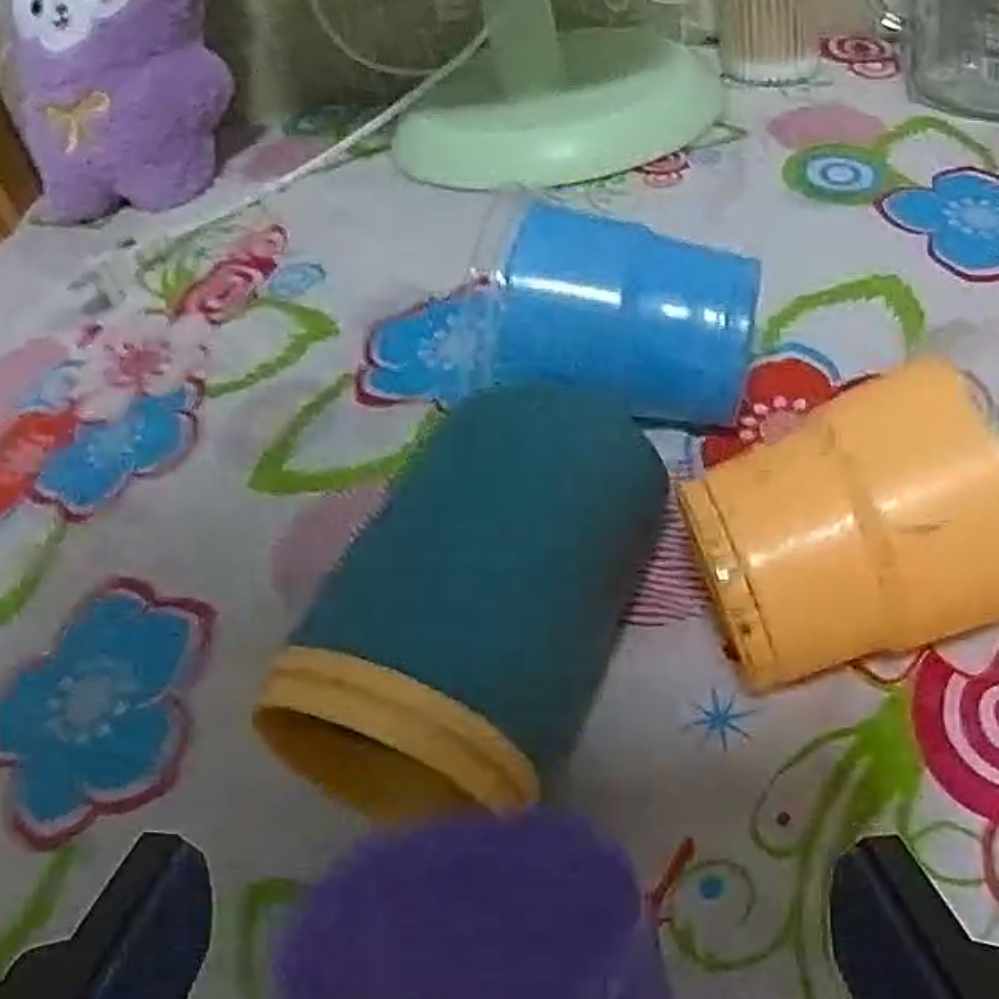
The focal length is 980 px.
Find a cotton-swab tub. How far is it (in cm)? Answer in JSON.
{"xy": [766, 8], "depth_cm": 42.8}
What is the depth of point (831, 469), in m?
0.203
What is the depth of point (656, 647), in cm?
25.3
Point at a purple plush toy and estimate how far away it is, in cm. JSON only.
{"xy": [115, 40], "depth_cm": 43.2}
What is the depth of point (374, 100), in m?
0.537
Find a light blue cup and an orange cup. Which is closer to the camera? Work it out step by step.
Light blue cup: at (631, 310), depth ≈ 26.5 cm
Orange cup: at (861, 516), depth ≈ 19.9 cm
Comparison: 19.9 < 26.5
Answer: orange cup
